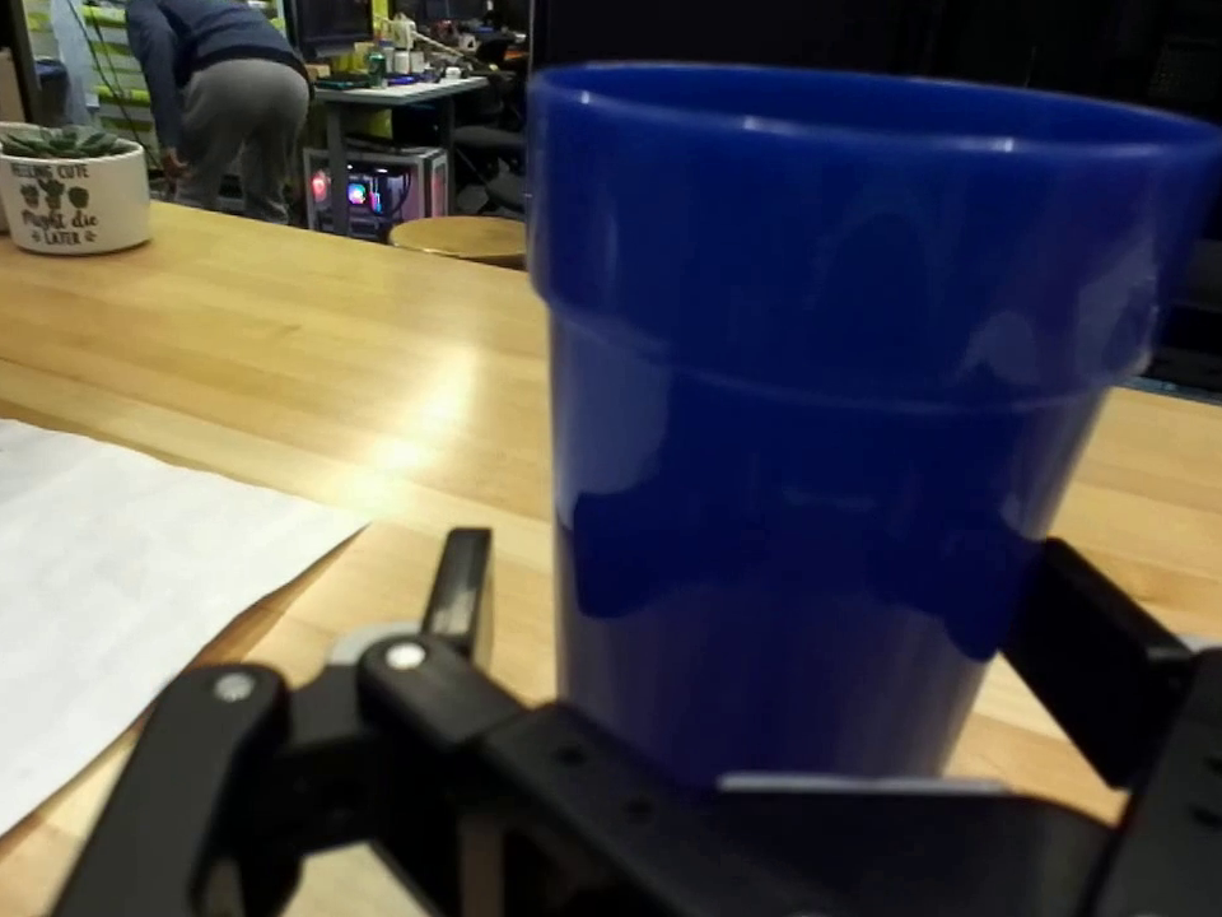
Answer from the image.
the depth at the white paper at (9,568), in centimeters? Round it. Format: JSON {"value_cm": 27}
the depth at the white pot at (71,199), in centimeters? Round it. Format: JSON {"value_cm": 57}
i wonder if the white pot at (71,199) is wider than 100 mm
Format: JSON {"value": false}
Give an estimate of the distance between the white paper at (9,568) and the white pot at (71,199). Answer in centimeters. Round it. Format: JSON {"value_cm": 39}
